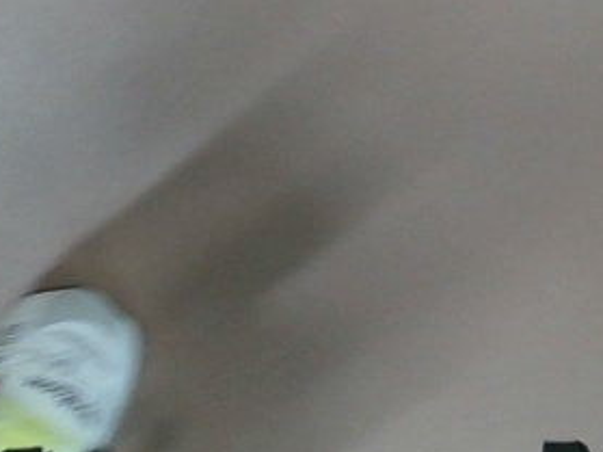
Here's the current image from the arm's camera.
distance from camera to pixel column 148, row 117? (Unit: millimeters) 396 mm.
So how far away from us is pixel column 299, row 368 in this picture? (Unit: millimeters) 473 mm.
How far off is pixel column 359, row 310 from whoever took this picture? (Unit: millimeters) 450 mm.
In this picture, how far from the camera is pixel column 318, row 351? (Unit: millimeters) 466 mm.
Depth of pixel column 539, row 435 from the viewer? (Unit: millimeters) 493 mm.
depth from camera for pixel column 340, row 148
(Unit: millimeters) 400 mm.
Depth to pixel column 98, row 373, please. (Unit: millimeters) 405 mm.
